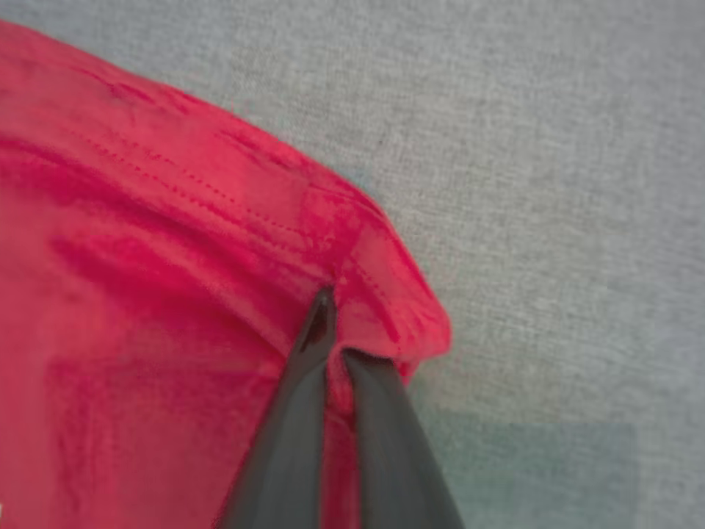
[INFO] line length point column 522, row 366 to point column 402, row 418 (centimetres): 4.7
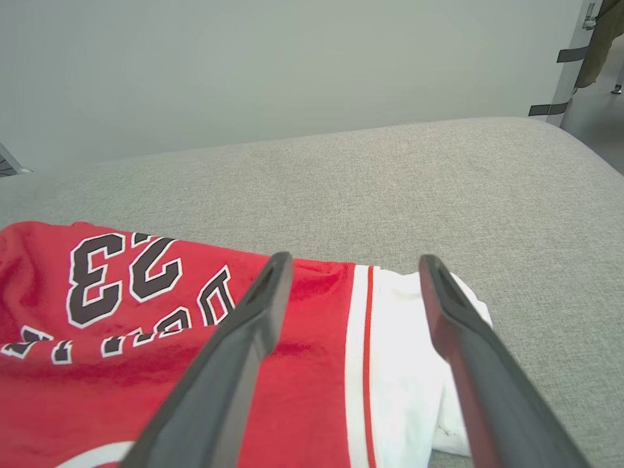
[INFO] line length point column 278, row 443 to point column 554, row 137 (centimetres): 43.1
